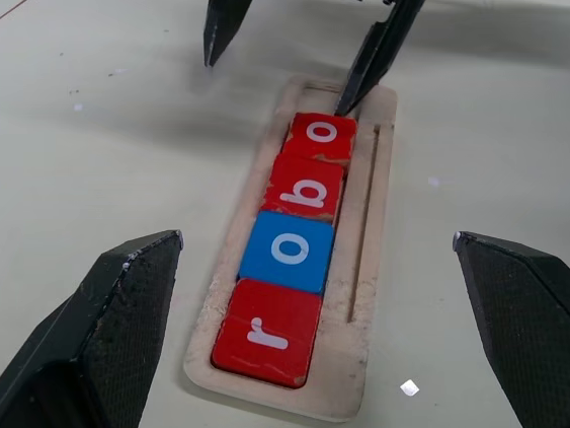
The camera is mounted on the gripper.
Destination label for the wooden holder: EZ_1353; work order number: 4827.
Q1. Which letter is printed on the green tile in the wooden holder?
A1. There is no green tile in the holder; the tiles visible there are red and blue.

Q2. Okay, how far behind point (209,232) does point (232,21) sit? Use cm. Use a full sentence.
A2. Point (232,21) sits deeper in the scene than point (209,232), by 5.2 cm.

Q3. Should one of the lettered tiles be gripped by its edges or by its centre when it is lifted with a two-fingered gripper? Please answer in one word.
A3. Edges

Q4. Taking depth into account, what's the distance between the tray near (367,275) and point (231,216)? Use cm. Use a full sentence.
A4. The straight-line distance between the tray near (367,275) and point (231,216) is 6.1 cm.

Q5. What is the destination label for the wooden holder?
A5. The destination label for the wooden holder is EZ_1353.

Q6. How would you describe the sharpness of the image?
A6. Slightly soft, but legible

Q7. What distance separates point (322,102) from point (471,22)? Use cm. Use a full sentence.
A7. The vector from point (322,102) to point (471,22) has a length of 14.0 cm.

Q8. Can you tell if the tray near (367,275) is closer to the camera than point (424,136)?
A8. yes

